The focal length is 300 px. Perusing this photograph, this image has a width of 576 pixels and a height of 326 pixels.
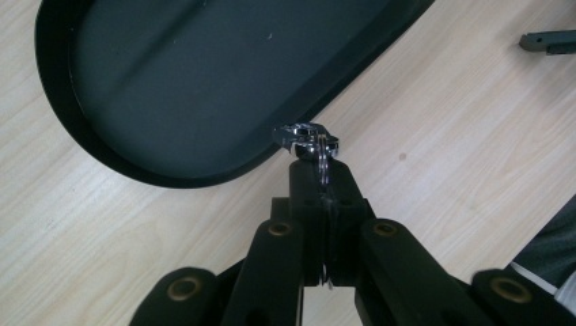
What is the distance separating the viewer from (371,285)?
0.071 metres

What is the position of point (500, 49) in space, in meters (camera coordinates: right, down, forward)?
(0.176, -0.094, 0.242)

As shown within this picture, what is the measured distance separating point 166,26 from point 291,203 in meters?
0.171

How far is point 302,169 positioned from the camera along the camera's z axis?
0.368ft

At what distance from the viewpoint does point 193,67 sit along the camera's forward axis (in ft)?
0.660

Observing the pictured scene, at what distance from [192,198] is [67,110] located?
9.3 cm

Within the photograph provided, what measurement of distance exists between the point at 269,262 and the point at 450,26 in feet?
0.822

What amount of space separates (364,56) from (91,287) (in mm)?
259

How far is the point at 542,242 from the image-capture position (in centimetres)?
36.4

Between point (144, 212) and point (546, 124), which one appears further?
point (546, 124)

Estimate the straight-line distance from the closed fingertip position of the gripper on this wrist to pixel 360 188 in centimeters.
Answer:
13.2

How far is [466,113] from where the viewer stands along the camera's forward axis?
9.63 inches

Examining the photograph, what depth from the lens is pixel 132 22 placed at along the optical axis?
0.190 metres

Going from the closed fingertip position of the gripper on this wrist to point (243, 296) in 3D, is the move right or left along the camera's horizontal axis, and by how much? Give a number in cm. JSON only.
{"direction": "left", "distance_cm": 1.8}

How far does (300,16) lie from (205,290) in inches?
7.92

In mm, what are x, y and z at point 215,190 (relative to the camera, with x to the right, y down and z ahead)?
(-53, 20, 215)

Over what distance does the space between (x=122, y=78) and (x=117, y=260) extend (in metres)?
0.127

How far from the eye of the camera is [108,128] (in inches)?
7.74

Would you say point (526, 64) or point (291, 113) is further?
point (526, 64)

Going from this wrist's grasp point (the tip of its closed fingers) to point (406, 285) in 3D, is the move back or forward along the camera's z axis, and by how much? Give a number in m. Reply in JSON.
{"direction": "back", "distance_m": 0.059}

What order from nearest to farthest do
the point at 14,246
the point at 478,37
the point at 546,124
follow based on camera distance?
the point at 14,246
the point at 478,37
the point at 546,124

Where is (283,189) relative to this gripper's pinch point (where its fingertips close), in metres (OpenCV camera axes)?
(-0.013, 0.012, 0.110)

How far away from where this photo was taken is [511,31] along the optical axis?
242mm

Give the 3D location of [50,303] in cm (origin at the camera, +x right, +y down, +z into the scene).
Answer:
(-16.5, 9.8, 20.4)

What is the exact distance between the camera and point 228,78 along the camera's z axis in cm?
20.6

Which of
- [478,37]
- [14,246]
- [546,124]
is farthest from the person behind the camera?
[546,124]

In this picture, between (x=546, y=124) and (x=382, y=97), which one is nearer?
(x=382, y=97)
